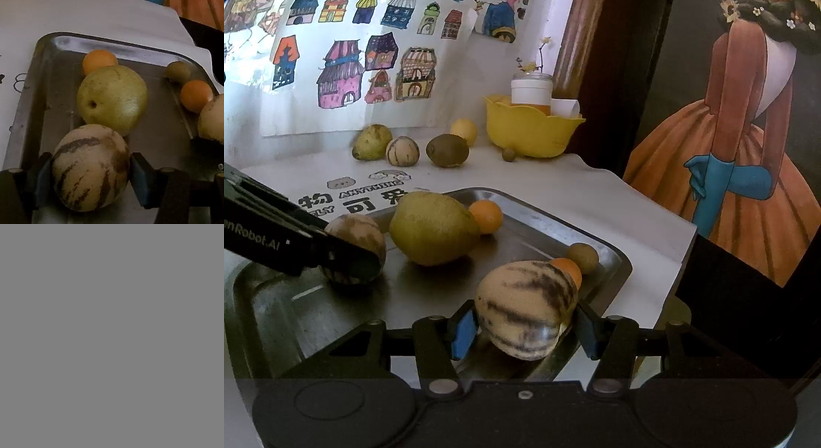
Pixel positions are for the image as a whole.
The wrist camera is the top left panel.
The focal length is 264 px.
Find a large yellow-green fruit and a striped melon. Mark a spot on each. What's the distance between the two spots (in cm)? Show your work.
Large yellow-green fruit: at (112, 100), depth: about 17.9 cm
Striped melon: at (91, 167), depth: about 13.3 cm
Offset in the image plane: about 3.7 cm
Depth offset = 17.9 - 13.3 = 4.6 cm
Distance = sqrt(offset in the image plane^2 + depth offset^2) = sqrt(3.7^2 + 4.6^2) = 5.9 cm
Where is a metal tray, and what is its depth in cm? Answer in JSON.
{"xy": [32, 98], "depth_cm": 20.6}
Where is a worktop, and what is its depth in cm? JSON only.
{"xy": [54, 10], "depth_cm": 39.1}
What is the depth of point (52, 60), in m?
0.27
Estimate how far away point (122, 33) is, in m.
0.38
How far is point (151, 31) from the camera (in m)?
0.41
